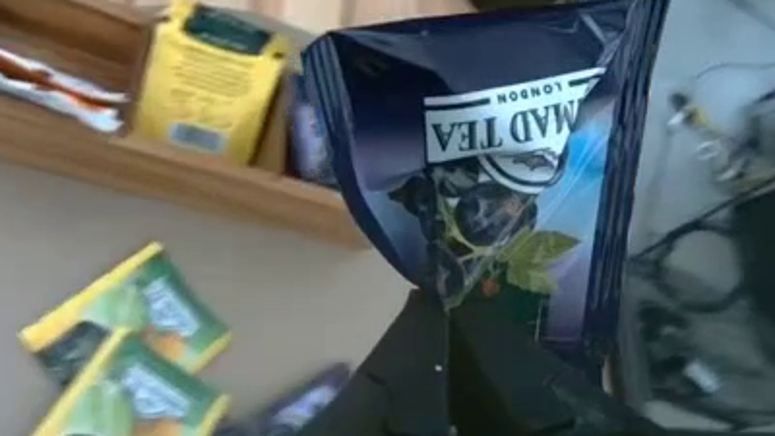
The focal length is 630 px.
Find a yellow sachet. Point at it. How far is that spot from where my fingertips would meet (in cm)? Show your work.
Where the fingertips would meet: pixel (443, 318), depth: about 10.9 cm
Yellow sachet: pixel (217, 59), depth: about 33.1 cm
Ahead = object depth - fingertip depth = 33.1 - 10.9 = 22.2 cm
Right of the fingertips: about -9.7 cm
Down from the fingertips: about -9.9 cm
Distance = sqrt(ahead^2 + right^2 + down^2) = sqrt(22.2^2 + (-9.7)^2 + (-9.9)^2) = 26.2 cm
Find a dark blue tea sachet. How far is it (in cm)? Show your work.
Location: (479, 107)
Edge pixels: (329, 139), (633, 186)
Size in the image = sqrt((633 - 329)^2 + (186 - 139)^2) = 308 px
Real size: about 5.3 cm
Depth = focal length * real size / size in the image = 630 * 5.3 / 308 = 10.8 cm
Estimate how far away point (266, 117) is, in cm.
35.9
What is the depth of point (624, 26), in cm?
10.2
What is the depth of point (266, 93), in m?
0.35
